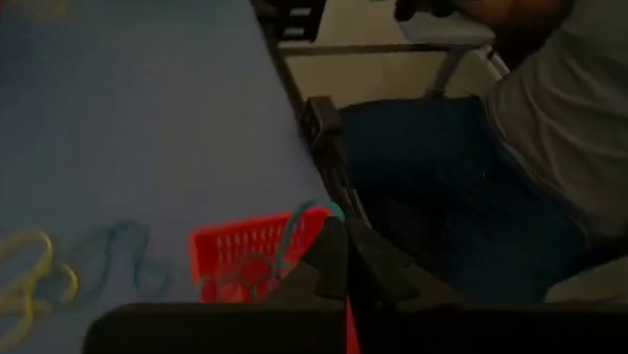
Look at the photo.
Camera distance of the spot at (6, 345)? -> 233 mm.
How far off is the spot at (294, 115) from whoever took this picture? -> 407 mm.
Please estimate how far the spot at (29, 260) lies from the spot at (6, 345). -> 60 mm.
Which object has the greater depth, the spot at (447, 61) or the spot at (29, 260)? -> The spot at (447, 61).
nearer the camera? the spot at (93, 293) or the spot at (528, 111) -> The spot at (93, 293).
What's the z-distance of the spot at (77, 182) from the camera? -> 304 mm.
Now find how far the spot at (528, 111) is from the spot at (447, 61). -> 235 mm.
